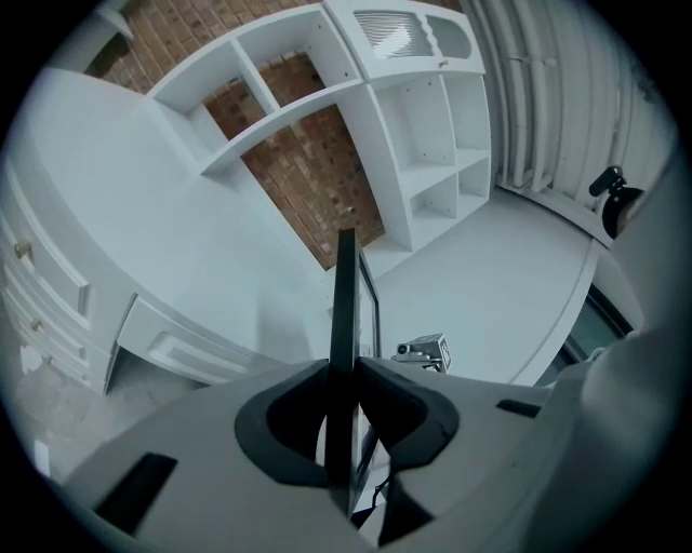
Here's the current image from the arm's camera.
Question: Which object, the spot at column 427, row 347 or the spot at column 400, row 127, has more distance to the camera?
1) the spot at column 427, row 347
2) the spot at column 400, row 127
Answer: 2)

Question: camera to the spot at column 444, row 325 distance pls
1) 0.74 m
2) 0.37 m
3) 0.19 m
Answer: 1)

Question: need distance the spot at column 490, row 342 to the spot at column 427, row 347
1) 0.11 m
2) 0.36 m
3) 0.66 m
4) 0.20 m
Answer: 3)

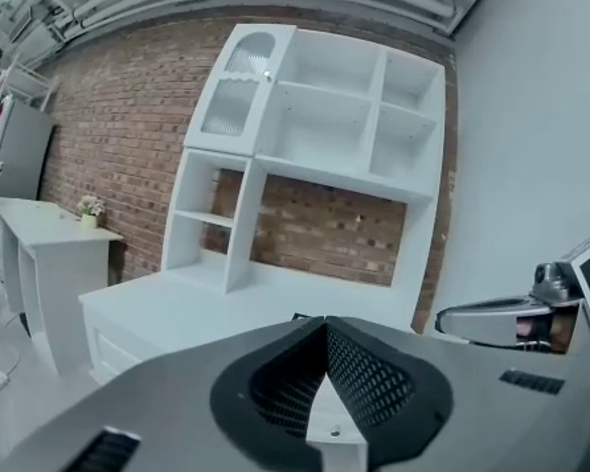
Question: Which object, the spot at column 163, row 136 or the spot at column 287, row 331, has more distance to the camera?
1) the spot at column 163, row 136
2) the spot at column 287, row 331
Answer: 1)

Question: camera to the spot at column 218, row 106 distance pls
1) 0.71 m
2) 0.15 m
3) 0.07 m
4) 0.33 m
Answer: 1)

Question: need distance the spot at column 402, row 314 to the spot at column 287, row 331
1) 0.85 m
2) 1.56 m
Answer: 1)

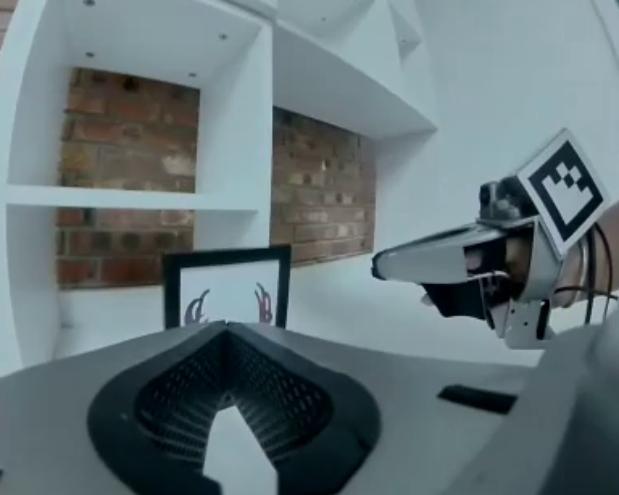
Question: Which object, the spot at column 397, row 178 or the spot at column 102, row 187, has more distance to the camera?
1) the spot at column 397, row 178
2) the spot at column 102, row 187
Answer: 1)

Question: camera to the spot at column 13, row 258 distance pls
1) 0.06 m
2) 0.52 m
3) 0.25 m
4) 0.12 m
Answer: 4)

Question: need distance the spot at column 313, row 270 to the spot at column 0, row 173
1) 0.66 m
2) 0.40 m
Answer: 1)

